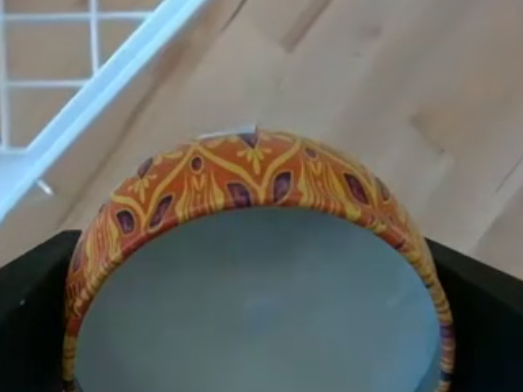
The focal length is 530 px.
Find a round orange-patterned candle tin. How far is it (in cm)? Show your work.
Position in the image: (259, 337)
Edge pixels: (66, 291), (441, 291)
Size in the image = 441 - 66 = 375 px
True size ≈ 5.7 cm
Distance from the camera = focal length * true size / size in the image = 530 * 5.7 / 375 = 8.1 cm
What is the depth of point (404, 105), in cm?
35.3
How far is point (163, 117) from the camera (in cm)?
34.6
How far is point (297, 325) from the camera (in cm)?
8.9
